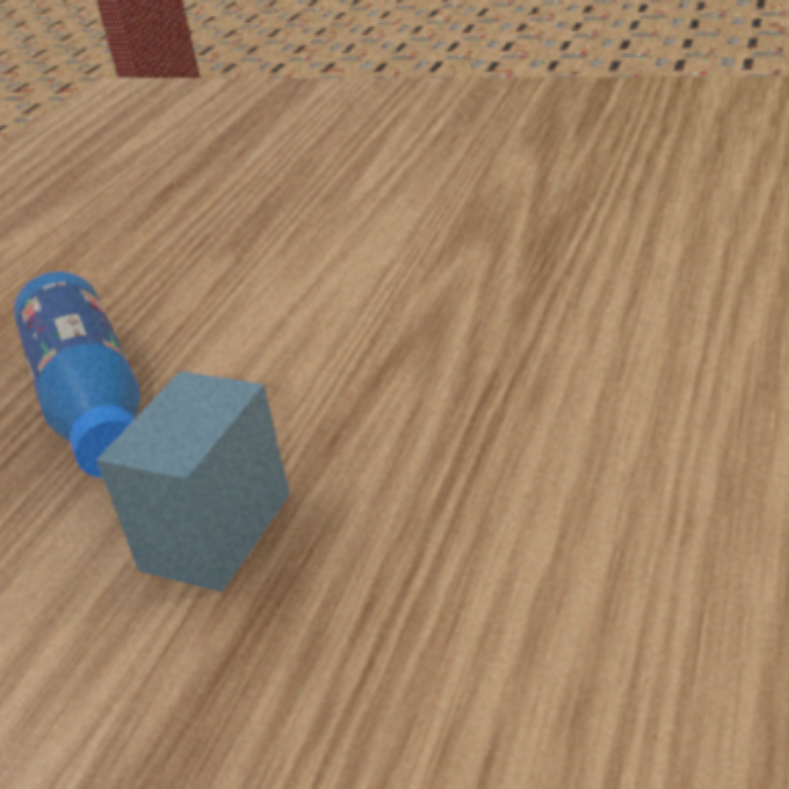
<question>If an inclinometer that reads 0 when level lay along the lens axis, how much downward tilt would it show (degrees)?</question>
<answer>36°</answer>
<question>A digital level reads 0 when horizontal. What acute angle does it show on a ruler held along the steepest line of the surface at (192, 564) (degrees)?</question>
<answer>90°</answer>
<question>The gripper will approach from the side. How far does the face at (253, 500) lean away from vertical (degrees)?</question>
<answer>0°</answer>
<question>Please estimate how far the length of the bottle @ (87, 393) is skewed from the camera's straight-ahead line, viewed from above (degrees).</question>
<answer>20°</answer>
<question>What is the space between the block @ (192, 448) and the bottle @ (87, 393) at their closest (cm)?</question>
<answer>3 centimetres</answer>
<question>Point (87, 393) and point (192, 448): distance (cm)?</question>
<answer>10 centimetres</answer>
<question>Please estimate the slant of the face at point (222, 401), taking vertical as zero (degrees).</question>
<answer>90°</answer>
